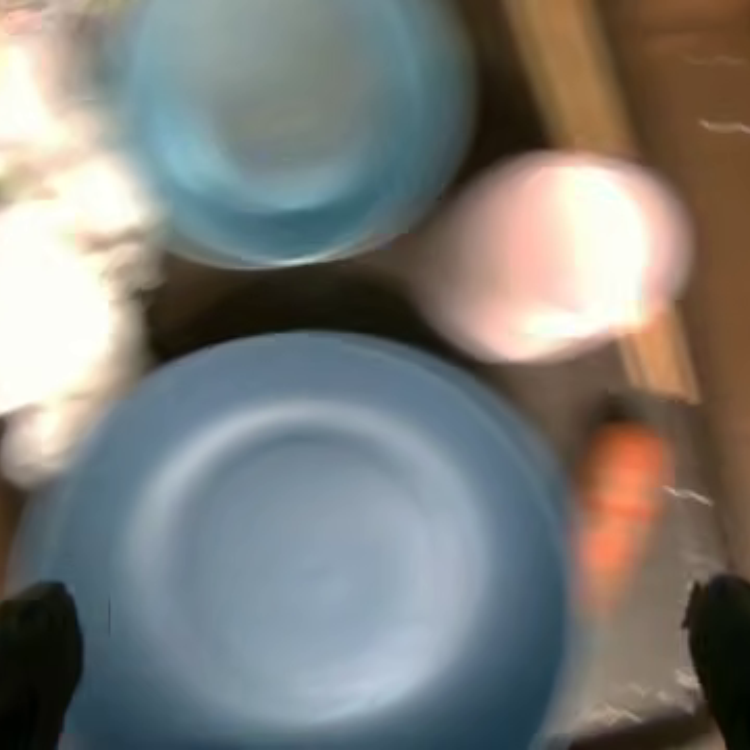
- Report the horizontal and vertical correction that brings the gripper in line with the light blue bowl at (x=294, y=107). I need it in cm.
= left: 3.5, up: 4.9
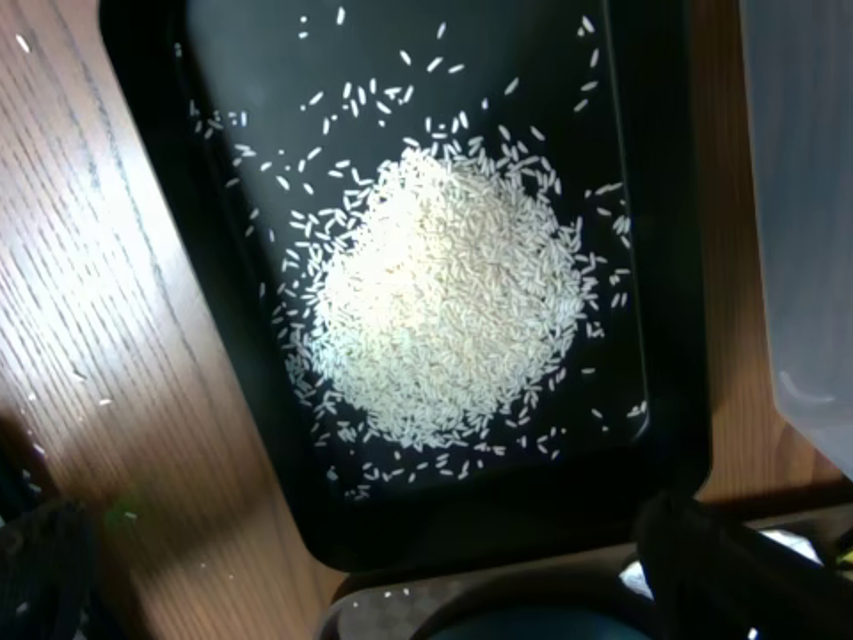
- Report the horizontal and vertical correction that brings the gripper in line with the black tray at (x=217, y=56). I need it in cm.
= left: 5.6, up: 6.6
